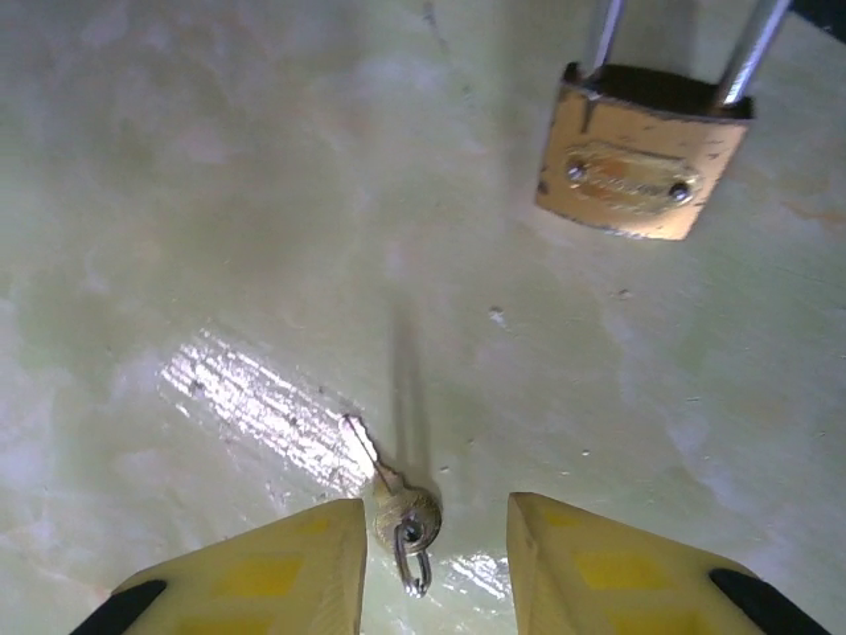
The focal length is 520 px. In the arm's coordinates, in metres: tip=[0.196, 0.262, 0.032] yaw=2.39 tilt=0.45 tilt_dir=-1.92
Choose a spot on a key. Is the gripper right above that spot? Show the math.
Key: at (385, 487)
Where the gripper would land: (454, 480)
Error right in the picture: about -0.016 m
Error up in the picture: about -0.002 m
Picture right, in the arm's axes = (cos(yaw), sin(yaw)) = (cos(2.39), sin(2.39)) = (-0.731, 0.683)
Picture up, in the arm's axes = (-sin(yaw), cos(yaw)) = (-0.683, -0.731)
Move = error right * picture right + error up * picture up = -0.016 * (-0.731, 0.683) + (-0.002) * (-0.683, -0.731) = (0.013, -0.009) m
Target = tip + move = (0.196, 0.262) + (0.013, -0.009) = (0.209, 0.253) m
Distance to move = sqrt(0.013^2 + (-0.009)^2) = 0.016 m
Lined up (within 0.02 m)? 0.016 < 0.02, so yes
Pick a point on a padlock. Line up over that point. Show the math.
Padlock: at (641, 166)
Where the gripper would land: (454, 480)
Error right in the picture: about 0.035 m
Error up in the picture: about 0.060 m
Picture right, in the arm's axes = (cos(yaw), sin(yaw)) = (cos(2.39), sin(2.39)) = (-0.731, 0.683)
Picture up, in the arm's axes = (-sin(yaw), cos(yaw)) = (-0.683, -0.731)
Move = error right * picture right + error up * picture up = 0.035 * (-0.731, 0.683) + 0.060 * (-0.683, -0.731) = (-0.067, -0.020) m
Target = tip + move = (0.196, 0.262) + (-0.067, -0.020) = (0.129, 0.242) m
Distance to move = sqrt((-0.067)^2 + (-0.020)^2) = 0.070 m
Lined up already (within 0.02 m)? 0.070 >= 0.02, so no
